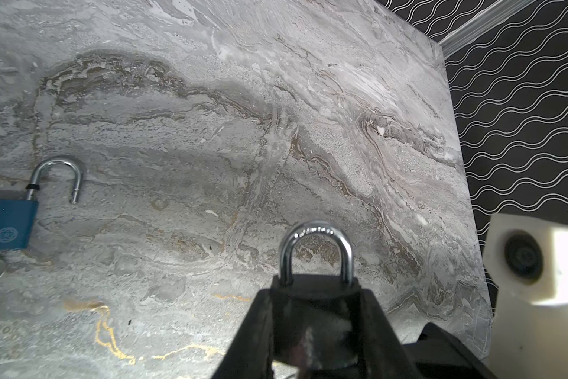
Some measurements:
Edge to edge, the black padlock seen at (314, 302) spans 3 centimeters.
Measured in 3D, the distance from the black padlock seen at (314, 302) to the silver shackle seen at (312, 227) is 2 centimeters.
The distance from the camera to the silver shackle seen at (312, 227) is 9 centimeters.
